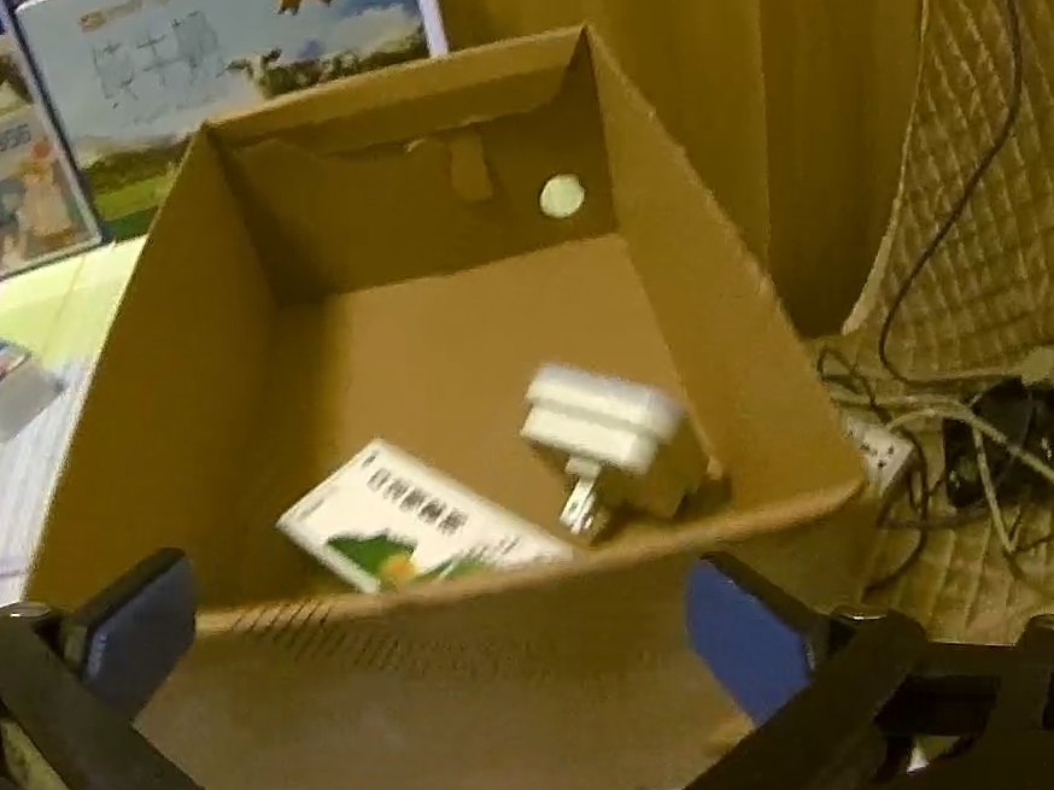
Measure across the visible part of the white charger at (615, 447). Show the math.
Actual size ≈ 5.8 cm
Edges: (582, 370), (643, 511)
Size in pixels = √((643 − 582)² + (511 − 370)²) = 154 px
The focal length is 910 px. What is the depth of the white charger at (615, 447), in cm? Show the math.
Distance from the camera = focal length × actual size / size in pixels = 910 × 5.8 / 154 = 34.3 cm
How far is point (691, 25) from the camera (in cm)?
78.6
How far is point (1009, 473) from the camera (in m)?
0.640
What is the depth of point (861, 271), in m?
0.997
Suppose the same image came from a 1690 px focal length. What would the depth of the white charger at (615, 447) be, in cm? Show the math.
Distance from the camera = focal length × actual size / size in pixels = 1690 × 5.8 / 154 = 63.6 cm
